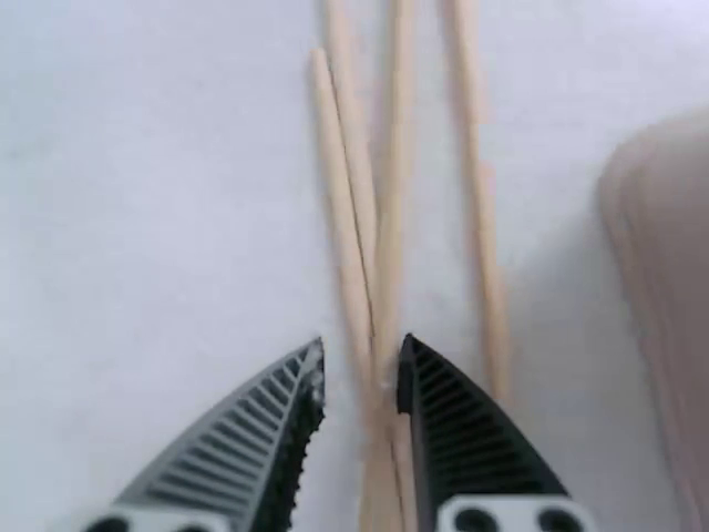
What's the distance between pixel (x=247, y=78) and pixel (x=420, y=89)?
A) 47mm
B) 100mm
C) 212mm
A

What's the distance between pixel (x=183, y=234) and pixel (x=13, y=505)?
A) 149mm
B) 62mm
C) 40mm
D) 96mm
D

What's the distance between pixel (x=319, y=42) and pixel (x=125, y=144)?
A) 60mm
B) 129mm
A

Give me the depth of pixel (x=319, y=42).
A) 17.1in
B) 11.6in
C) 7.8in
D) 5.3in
D

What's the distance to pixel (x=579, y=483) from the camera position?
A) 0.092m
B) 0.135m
B

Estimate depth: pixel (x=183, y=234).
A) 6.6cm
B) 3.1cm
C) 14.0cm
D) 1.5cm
C

